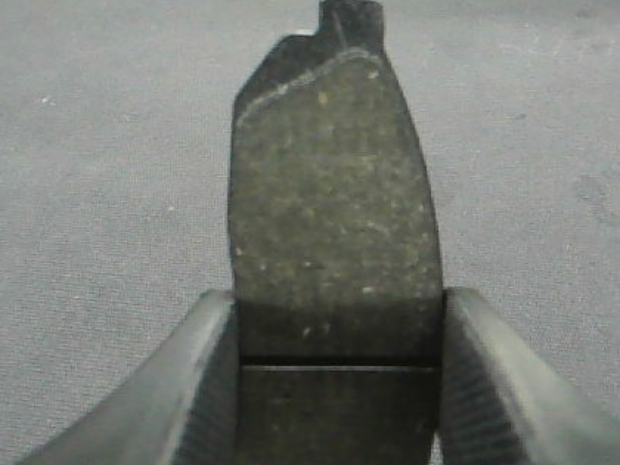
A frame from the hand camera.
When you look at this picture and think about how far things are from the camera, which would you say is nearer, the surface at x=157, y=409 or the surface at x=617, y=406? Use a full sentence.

Of the surface at x=157, y=409 and the surface at x=617, y=406, nearest the camera position is the surface at x=157, y=409.

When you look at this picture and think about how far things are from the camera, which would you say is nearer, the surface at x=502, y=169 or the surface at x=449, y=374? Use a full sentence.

Of the surface at x=502, y=169 and the surface at x=449, y=374, nearest the camera position is the surface at x=449, y=374.

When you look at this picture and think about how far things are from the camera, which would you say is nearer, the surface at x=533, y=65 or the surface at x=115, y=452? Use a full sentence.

Of the surface at x=533, y=65 and the surface at x=115, y=452, nearest the camera position is the surface at x=115, y=452.

